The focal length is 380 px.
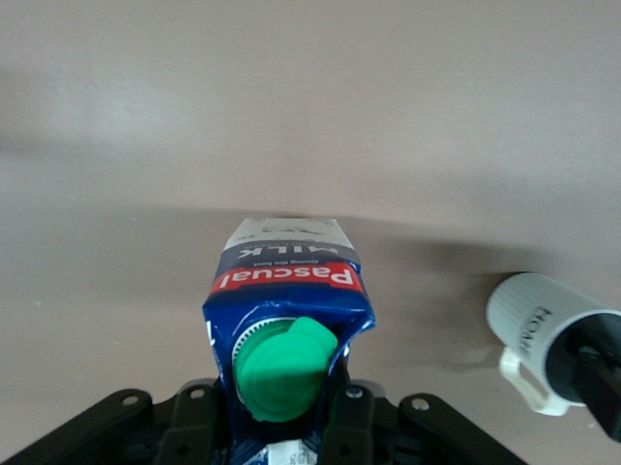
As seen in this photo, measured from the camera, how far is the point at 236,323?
120 millimetres

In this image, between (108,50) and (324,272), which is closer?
(324,272)

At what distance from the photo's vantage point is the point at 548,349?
282 millimetres

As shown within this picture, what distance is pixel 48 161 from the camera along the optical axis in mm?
339

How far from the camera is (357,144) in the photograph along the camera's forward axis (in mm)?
339

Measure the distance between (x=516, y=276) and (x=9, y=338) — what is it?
51.2 centimetres

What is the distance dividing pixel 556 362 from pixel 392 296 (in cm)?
14.4

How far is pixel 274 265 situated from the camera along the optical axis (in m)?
0.14

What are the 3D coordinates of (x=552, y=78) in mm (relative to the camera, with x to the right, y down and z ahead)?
(210, -139, 328)

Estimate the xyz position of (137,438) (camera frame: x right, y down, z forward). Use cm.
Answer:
(-5.0, 5.7, 10.5)

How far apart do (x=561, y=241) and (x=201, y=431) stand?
38.3 cm

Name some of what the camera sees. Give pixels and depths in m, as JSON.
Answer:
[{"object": "cup", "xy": [543, 321], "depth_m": 0.296}, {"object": "milk", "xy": [286, 281], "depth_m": 0.132}]

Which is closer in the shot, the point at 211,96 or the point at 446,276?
the point at 211,96

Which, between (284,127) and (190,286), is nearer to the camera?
(284,127)

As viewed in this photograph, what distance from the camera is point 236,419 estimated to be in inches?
4.88

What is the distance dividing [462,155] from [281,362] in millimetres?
292

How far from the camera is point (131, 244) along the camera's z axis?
0.36 meters

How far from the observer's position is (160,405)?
0.388 feet
